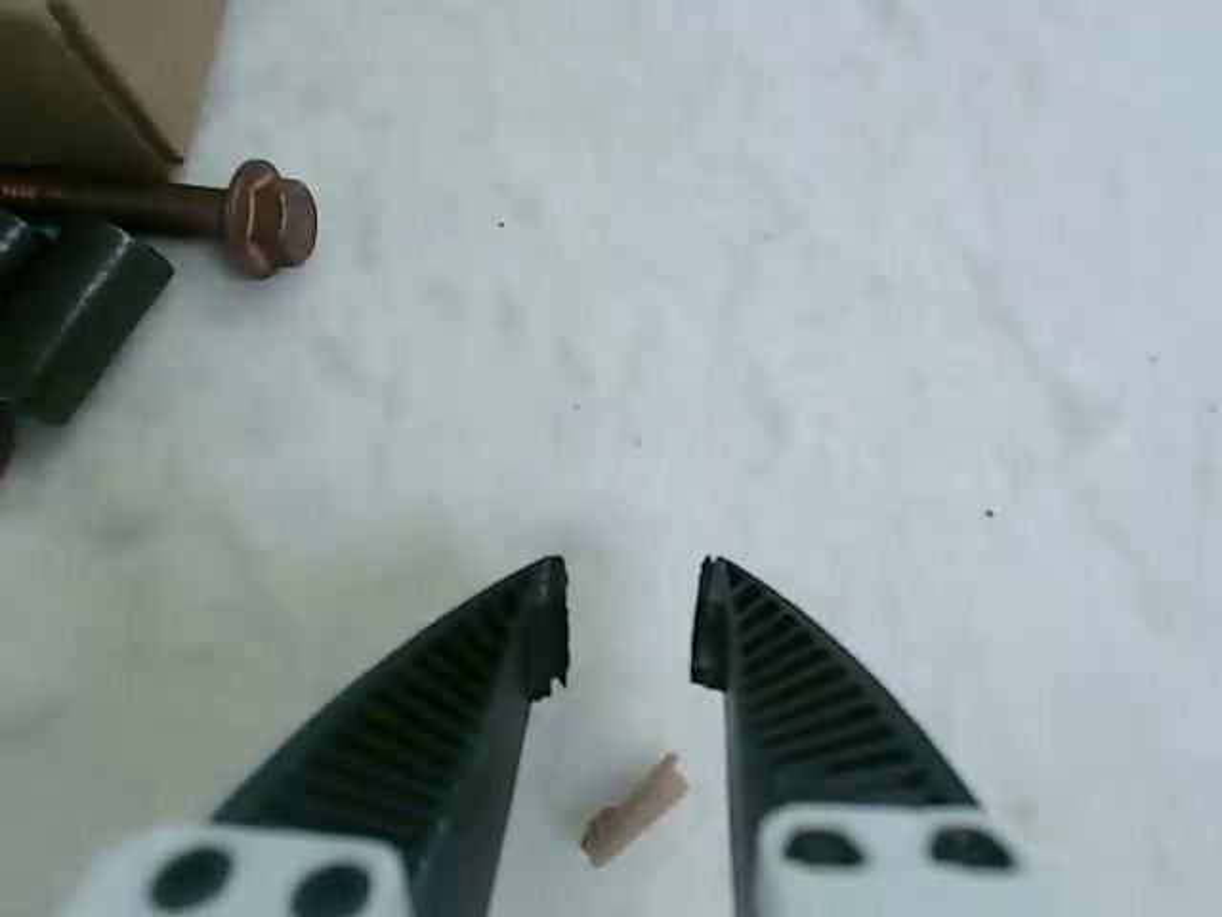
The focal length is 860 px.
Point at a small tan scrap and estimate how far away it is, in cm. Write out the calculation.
Location: (634, 812)
Edges: (586, 853), (681, 770)
Span in the image = sqrt((681 - 586)^2 + (853 - 770)^2) = 126 px
Actual span ≈ 2.0 cm
Distance = focal length * actual span / span in the image = 860 * 2.0 / 126 = 13.7 cm
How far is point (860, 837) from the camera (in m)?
0.07
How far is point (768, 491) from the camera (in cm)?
16.2
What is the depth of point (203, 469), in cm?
15.5
